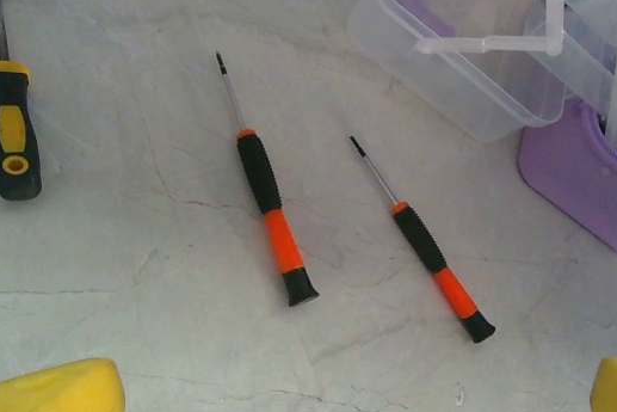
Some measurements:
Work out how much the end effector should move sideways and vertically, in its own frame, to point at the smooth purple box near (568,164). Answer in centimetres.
15.2 right and 4.5 down

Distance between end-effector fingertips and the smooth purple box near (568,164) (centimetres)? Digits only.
29.0

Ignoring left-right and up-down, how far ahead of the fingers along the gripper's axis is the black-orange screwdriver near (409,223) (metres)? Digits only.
0.179

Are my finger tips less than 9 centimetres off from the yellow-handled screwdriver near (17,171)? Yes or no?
no

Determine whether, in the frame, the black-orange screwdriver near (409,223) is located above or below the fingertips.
above

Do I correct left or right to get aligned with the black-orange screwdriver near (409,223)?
right

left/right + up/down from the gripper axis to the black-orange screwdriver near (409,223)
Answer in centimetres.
3.3 right and 5.9 down

